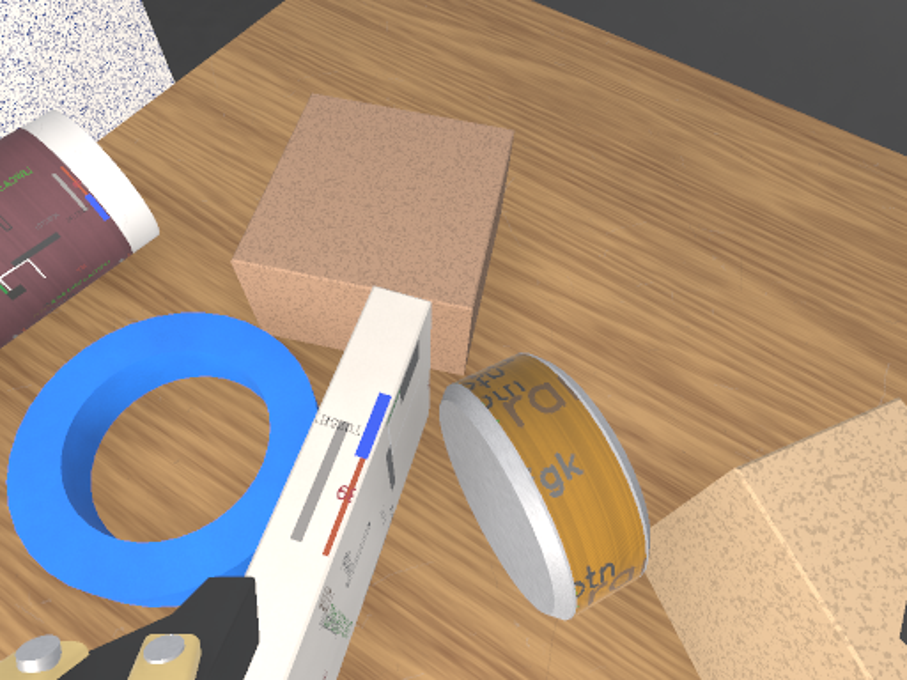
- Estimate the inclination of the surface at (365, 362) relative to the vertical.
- 90 degrees.
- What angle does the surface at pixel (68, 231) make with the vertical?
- 26 degrees.
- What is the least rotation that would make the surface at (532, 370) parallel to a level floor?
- 36 degrees.
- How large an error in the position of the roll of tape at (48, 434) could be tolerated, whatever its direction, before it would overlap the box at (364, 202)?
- 0.8 cm.
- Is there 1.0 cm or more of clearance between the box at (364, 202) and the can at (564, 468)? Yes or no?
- Yes.
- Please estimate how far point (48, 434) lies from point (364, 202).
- 14.9 cm.
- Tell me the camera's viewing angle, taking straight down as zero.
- 29 degrees.
